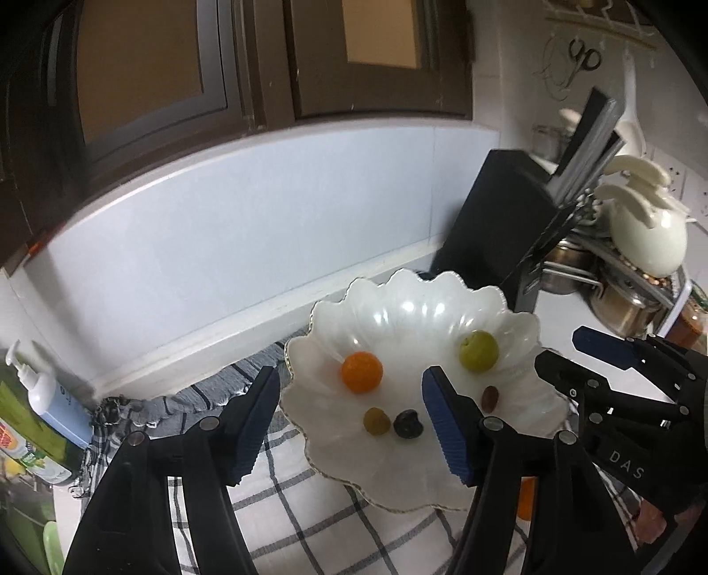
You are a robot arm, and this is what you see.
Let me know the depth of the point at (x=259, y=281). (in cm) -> From the viewpoint of this photo, the point at (x=259, y=281) is 32 centimetres away.
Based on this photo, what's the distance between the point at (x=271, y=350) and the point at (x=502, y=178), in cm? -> The real-world distance between the point at (x=271, y=350) and the point at (x=502, y=178) is approximately 35 centimetres.
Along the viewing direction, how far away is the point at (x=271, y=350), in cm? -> In this image, the depth of the point at (x=271, y=350) is roughly 34 centimetres.
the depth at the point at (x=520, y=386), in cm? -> From the look of it, the point at (x=520, y=386) is 25 centimetres from the camera.
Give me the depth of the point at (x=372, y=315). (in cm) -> The distance between the lens and the point at (x=372, y=315) is 33 centimetres.
